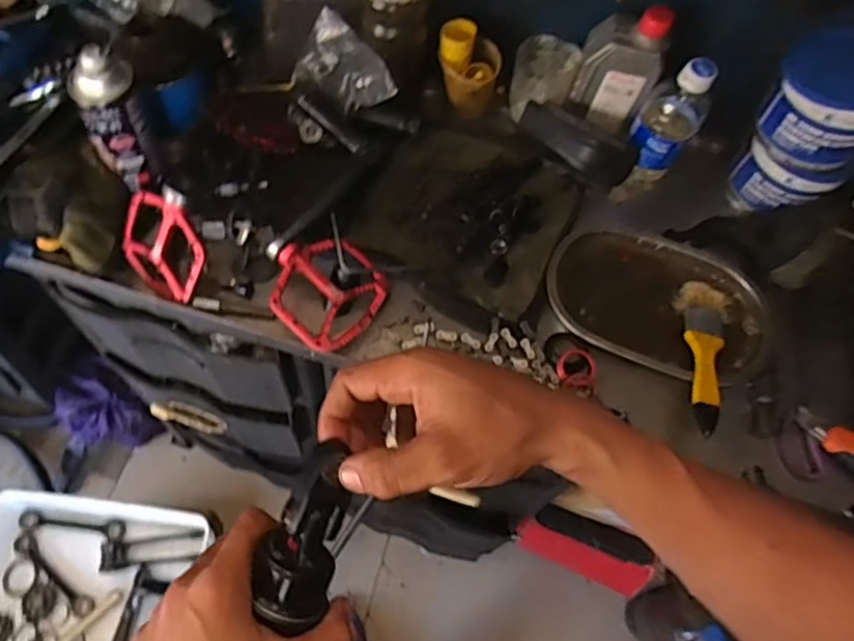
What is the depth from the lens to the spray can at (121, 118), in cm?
68.1
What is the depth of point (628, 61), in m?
0.686
